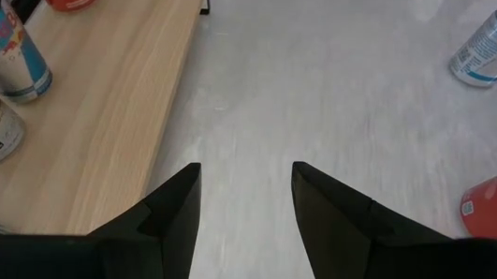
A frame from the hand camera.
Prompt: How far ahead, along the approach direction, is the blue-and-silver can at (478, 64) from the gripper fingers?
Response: Around 23.3 cm to go.

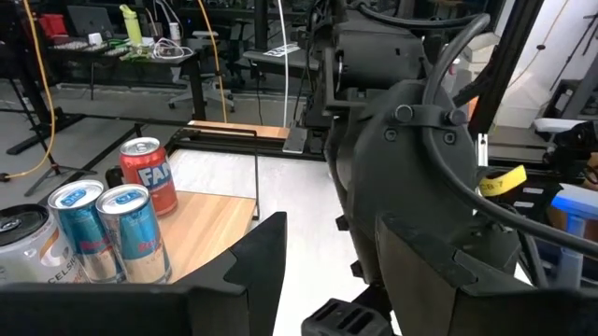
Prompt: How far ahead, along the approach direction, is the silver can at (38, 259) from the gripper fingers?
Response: Around 11.7 cm to go.

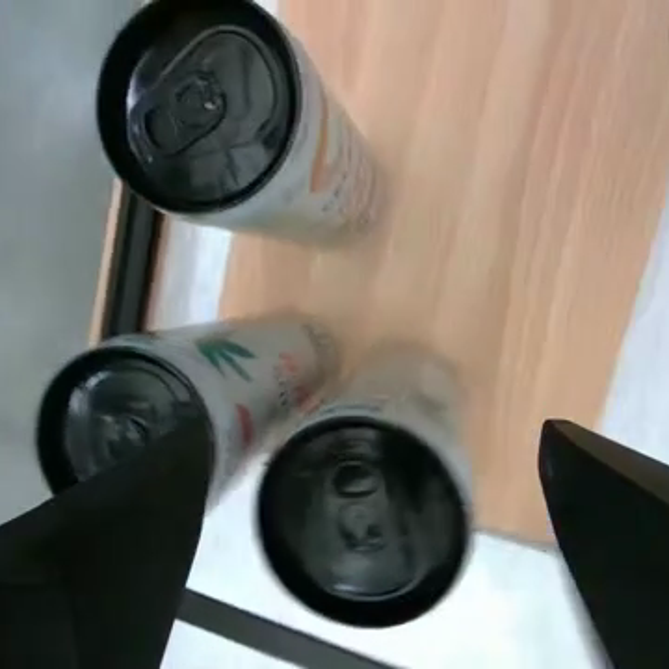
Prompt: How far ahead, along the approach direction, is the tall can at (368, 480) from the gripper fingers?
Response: Around 3.1 cm to go.

